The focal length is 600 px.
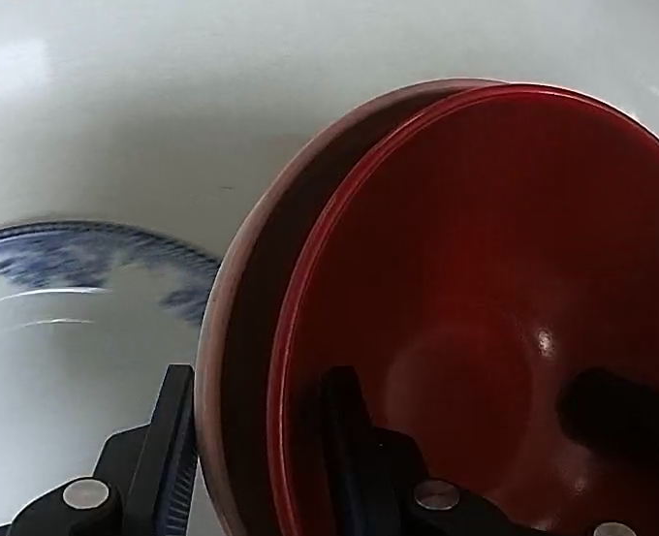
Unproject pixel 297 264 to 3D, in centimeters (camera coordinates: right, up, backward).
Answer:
(-0.5, 0.1, -9.1)

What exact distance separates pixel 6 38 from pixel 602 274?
287mm

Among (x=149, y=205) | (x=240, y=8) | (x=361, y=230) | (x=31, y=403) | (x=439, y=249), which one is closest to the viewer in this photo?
(x=361, y=230)

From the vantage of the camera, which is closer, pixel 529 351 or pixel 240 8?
pixel 529 351

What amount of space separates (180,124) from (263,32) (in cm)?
8.0

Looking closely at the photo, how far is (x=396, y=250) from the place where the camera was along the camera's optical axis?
0.463 ft

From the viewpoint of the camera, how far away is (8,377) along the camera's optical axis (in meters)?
0.193

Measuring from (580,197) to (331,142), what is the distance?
72 millimetres

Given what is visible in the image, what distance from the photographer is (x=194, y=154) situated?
261mm

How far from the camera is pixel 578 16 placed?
41.2cm

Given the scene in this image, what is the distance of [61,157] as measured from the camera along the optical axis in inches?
9.44

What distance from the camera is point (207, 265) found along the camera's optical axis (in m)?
0.217

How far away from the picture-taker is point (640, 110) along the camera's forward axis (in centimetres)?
38.7

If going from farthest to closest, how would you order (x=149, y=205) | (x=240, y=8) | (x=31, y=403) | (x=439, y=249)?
1. (x=240, y=8)
2. (x=149, y=205)
3. (x=31, y=403)
4. (x=439, y=249)

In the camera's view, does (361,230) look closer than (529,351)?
Yes

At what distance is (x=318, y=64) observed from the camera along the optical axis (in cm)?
30.5

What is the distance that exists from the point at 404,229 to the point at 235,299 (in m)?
0.054

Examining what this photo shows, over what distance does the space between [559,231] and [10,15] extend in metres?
0.283

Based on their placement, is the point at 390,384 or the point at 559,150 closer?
the point at 559,150

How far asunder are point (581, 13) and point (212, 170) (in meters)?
0.343

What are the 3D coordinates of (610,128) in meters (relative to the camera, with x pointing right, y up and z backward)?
(0.065, 0.031, -0.123)

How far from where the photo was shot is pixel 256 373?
9.3cm

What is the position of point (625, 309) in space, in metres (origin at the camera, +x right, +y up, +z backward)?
(0.081, -0.012, -0.148)
